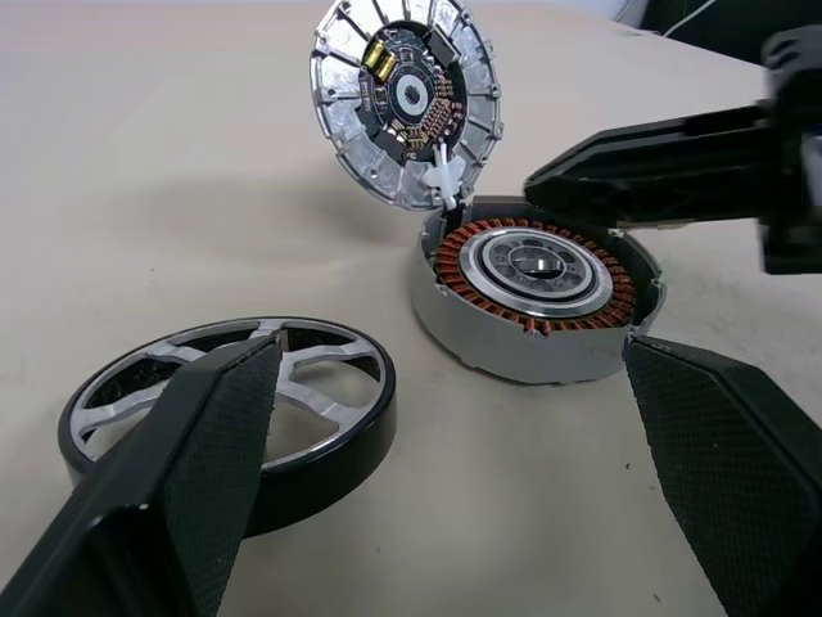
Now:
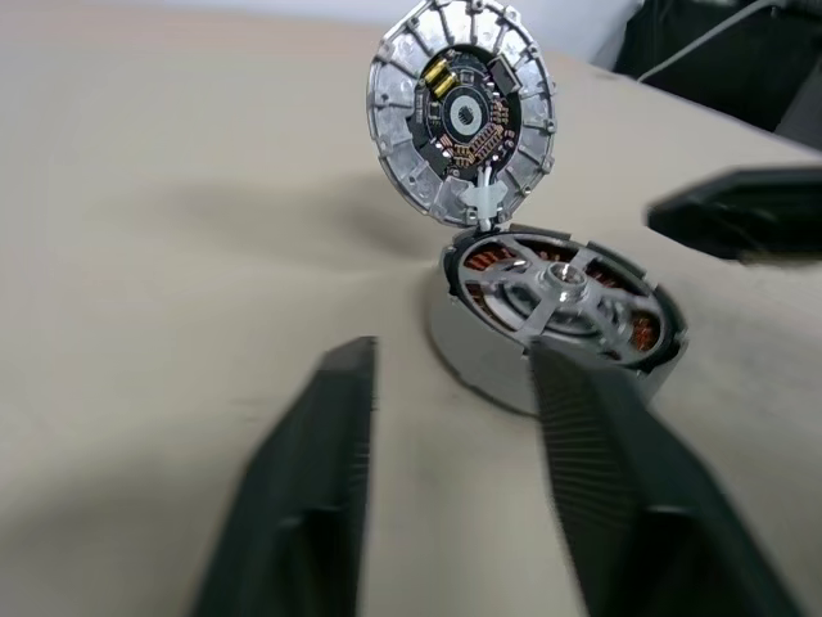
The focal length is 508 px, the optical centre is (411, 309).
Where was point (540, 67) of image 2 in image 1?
[475, 32]
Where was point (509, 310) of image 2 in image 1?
[492, 285]
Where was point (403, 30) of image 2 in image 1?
[337, 17]
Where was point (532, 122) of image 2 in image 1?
[477, 90]
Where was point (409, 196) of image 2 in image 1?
[373, 189]
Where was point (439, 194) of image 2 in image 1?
[402, 181]
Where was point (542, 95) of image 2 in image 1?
[482, 61]
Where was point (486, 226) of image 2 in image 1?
[451, 204]
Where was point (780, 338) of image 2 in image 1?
[730, 258]
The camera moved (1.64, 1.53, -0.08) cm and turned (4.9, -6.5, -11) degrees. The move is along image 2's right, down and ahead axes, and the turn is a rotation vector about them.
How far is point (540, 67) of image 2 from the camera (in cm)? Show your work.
In image 1: (475, 32)
Lens distortion: small
With the camera's turn undone = (475, 32) rotated by (-4.9, 6.5, 11) degrees = (578, 102)
Shift in x = 578 − 540 = 38 px
Pixels from centre = 578 − 411 = 167 px
Depth = (focal length × move right − pixels from centre × move ahead) / shift = (508 × 1.64 − 167 × (-0.08)) / 38 = (833.12 − (-13.36)) / 38 = 846.48 / 38 = 22.3 cm
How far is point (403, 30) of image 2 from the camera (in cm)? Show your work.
In image 1: (337, 17)
Lens distortion: small
With the camera's turn undone = (337, 17) rotated by (-4.9, 6.5, 11) degrees = (447, 70)
Shift in x = 447 − 403 = 44 px
Pixels from centre = 447 − 411 = 36 px
Depth = (focal length × move right − pixels from centre × move ahead) / shift = (508 × 1.64 − 36 × (-0.08)) / 44 = (833.12 − (-2.88)) / 44 = 836 / 44 = 19.0 cm
